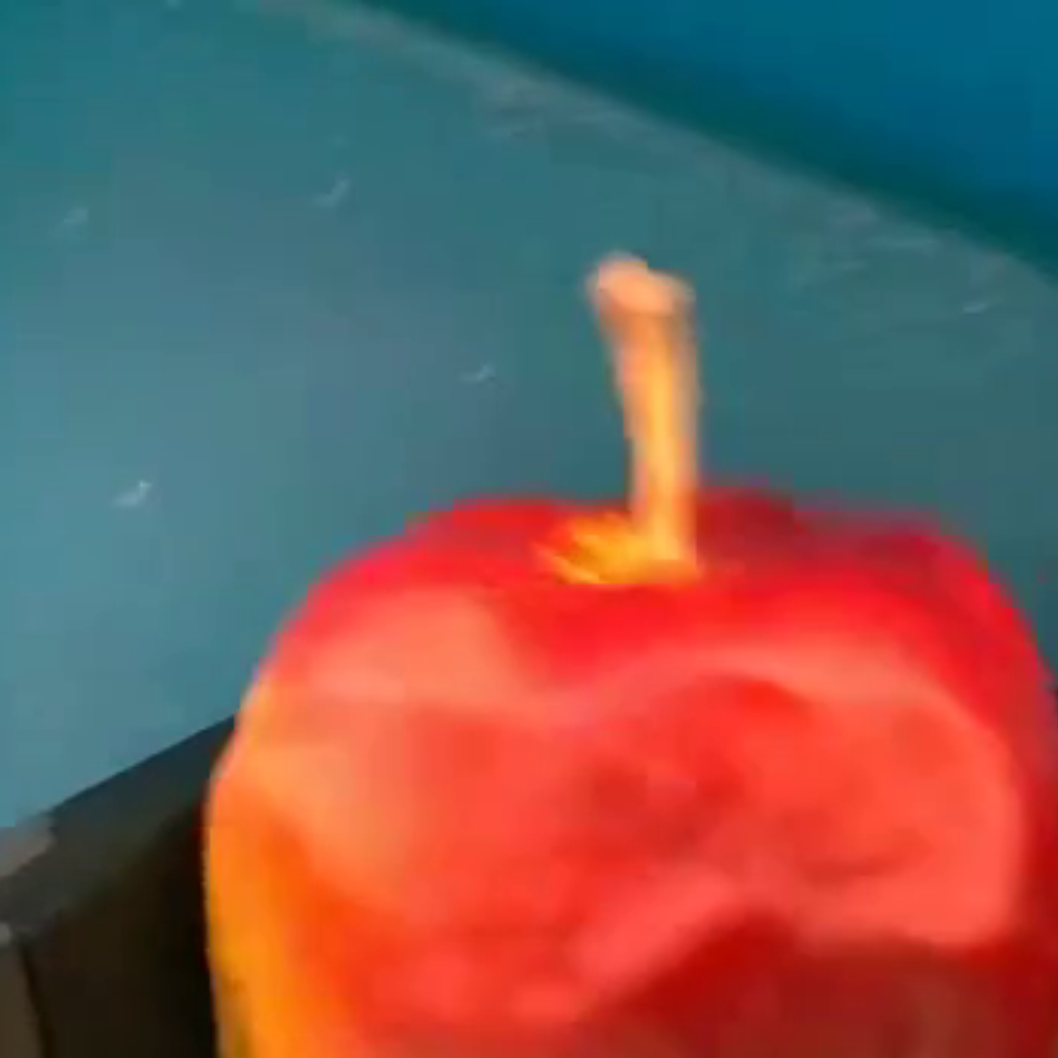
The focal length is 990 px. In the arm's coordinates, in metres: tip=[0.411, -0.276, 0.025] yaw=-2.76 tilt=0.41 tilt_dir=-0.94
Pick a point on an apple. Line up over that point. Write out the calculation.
Apple: at (646, 807)
Where the gripper would land: (687, 720)
Error right in the picture ≈ -0.002 m
Error up in the picture ≈ 0.000 m
Picture right, in the arm's axes = (cos(yaw), sin(yaw)) = (cos(-2.76), sin(-2.76)) = (-0.928, -0.372)
Picture up, in the arm's axes = (-sin(yaw), cos(yaw)) = (0.372, -0.928)
Move = error right * picture right + error up * picture up = -0.002 * (-0.928, -0.372) + 0.000 * (0.372, -0.928) = (0.002, 0.001) m
New position = tip + move = (0.411, -0.276) + (0.002, 0.001) = (0.413, -0.275) m
Length of the move = sqrt(0.002^2 + 0.001^2) = 0.002 m
Lined up to begin with (within 0.02 m)? 0.002 < 0.02, so yes
